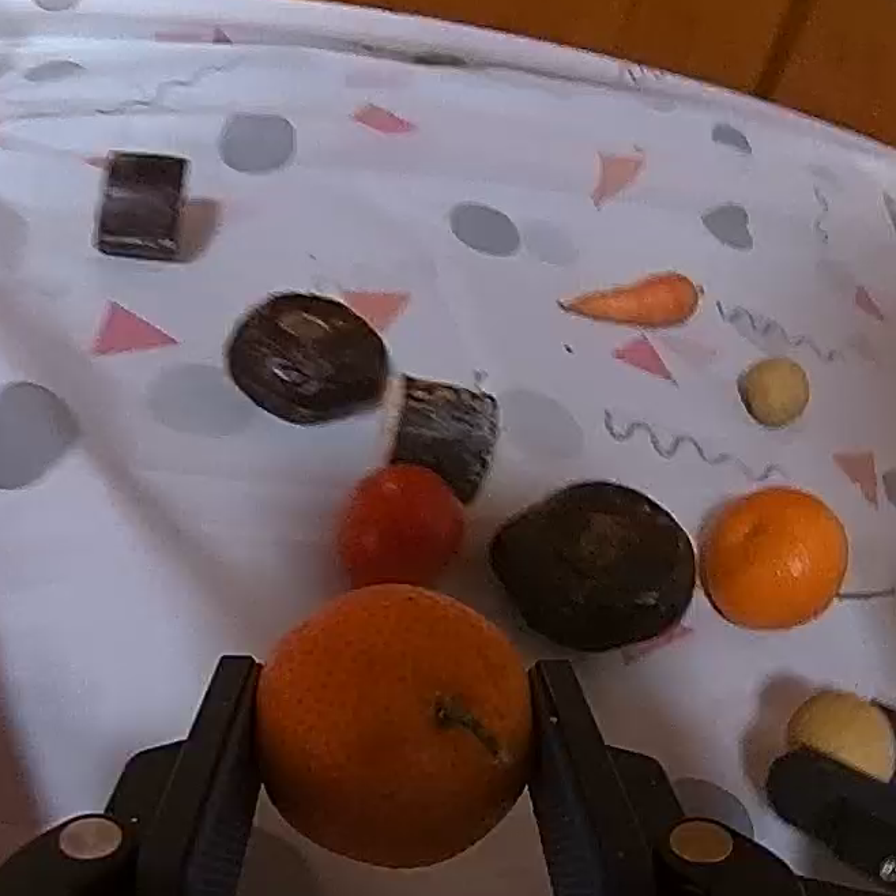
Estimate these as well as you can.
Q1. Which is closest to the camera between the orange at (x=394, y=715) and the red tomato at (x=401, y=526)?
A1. orange

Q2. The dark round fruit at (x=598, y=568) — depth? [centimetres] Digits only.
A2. 19.0

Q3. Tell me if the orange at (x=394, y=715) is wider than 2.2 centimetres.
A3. yes

